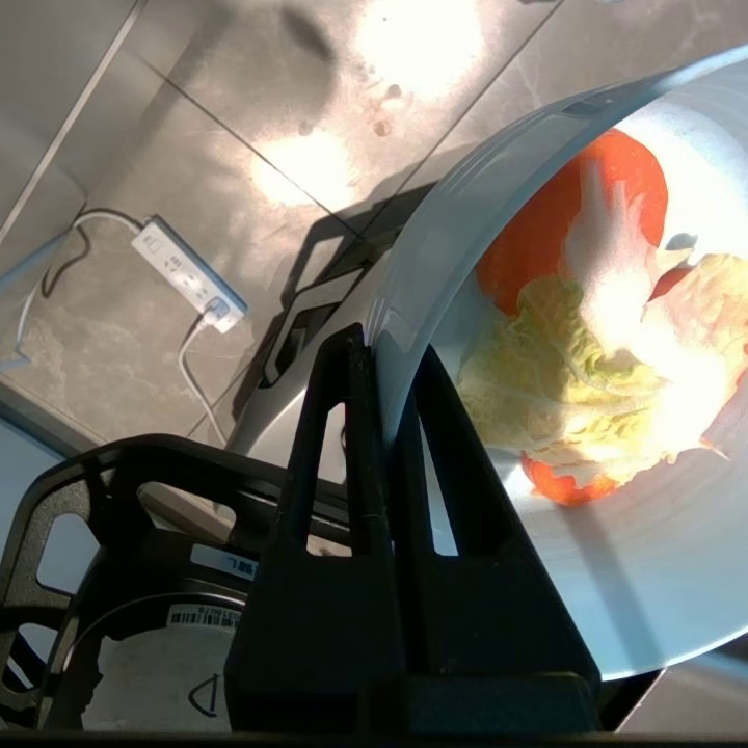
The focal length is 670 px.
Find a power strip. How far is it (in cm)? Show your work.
Location: (165, 250)
Opposite edges: (143, 228), (237, 322)
Size in the image = √((237 - 143)² + (322 - 228)²) = 133 px
Actual size ≈ 20.9 cm
Distance from the camera = focal length · actual size / size in the image = 670 · 20.9 / 133 = 105.3 cm
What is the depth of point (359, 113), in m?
0.97
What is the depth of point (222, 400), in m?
1.22
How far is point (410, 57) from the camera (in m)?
0.93
